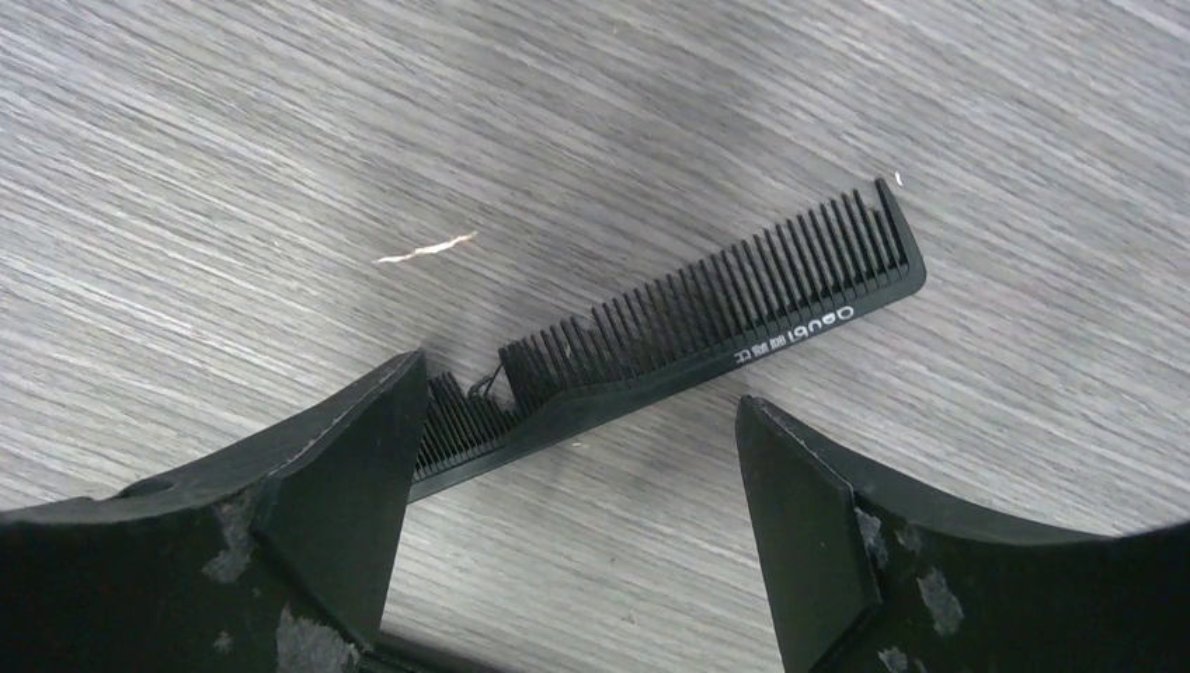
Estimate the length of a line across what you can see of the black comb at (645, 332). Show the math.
True size ≈ 2.8 cm
Opposite edges: (627, 292), (673, 394)
Size in the image = √((673 − 627)² + (394 − 292)²) = 112 px
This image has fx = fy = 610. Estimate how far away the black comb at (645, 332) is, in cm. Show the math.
Distance from the camera = focal length × true size / size in the image = 610 × 2.8 / 112 = 15.2 cm
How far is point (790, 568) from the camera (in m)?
0.108
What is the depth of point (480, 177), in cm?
14.1
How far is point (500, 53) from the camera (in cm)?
13.5
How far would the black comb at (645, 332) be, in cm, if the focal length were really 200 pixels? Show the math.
Distance from the camera = focal length × true size / size in the image = 200 × 2.8 / 112 = 5.0 cm
